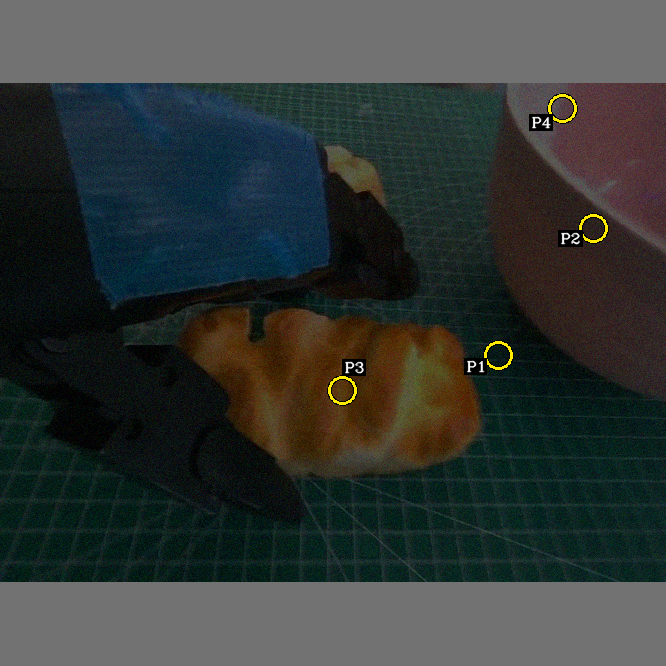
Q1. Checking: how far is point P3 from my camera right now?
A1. 12.6cm

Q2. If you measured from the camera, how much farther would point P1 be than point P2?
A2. 8.4cm

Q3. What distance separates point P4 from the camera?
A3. 20.7cm

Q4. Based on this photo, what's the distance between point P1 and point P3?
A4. 10.8cm

